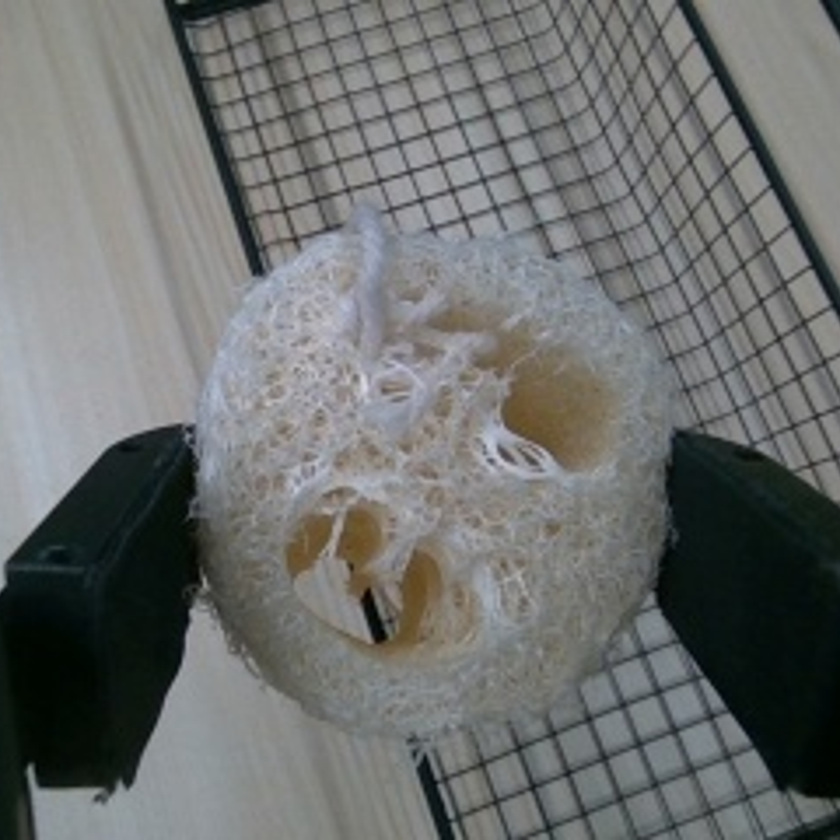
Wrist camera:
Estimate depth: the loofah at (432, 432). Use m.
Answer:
0.086 metres or so.
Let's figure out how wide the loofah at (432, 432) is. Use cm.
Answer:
5.7 centimetres or so.
